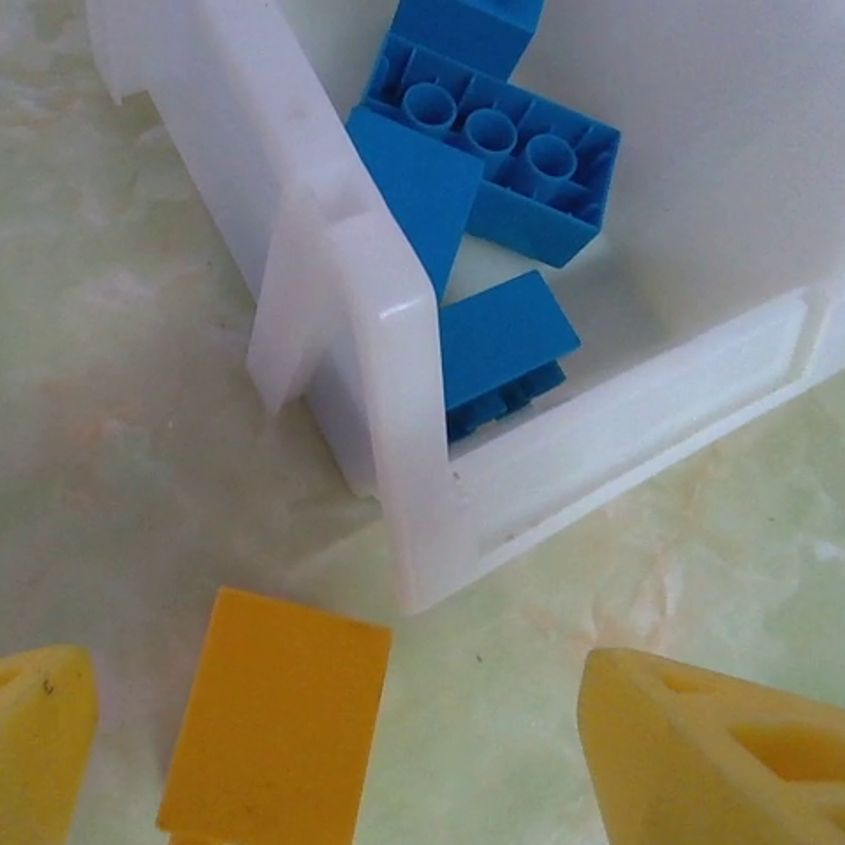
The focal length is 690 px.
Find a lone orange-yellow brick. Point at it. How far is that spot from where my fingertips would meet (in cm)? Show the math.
Where the fingertips would meet: pixel (337, 638), depth ≈ 9.5 cm
Lone orange-yellow brick: pixel (279, 729), depth ≈ 11.3 cm
Forward = object depth - fingertip depth = 11.3 - 9.5 = 1.8 cm
Right of the fingertips ≈ -0.9 cm
Down from the fingertips ≈ 2.1 cm
Distance = sqrt(forward^2 + right^2 + down^2) = sqrt(1.8^2 + (-0.9)^2 + 2.1^2) = 2.9 cm
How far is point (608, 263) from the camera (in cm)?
18.9
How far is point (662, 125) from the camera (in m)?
0.166
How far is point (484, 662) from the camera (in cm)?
15.5
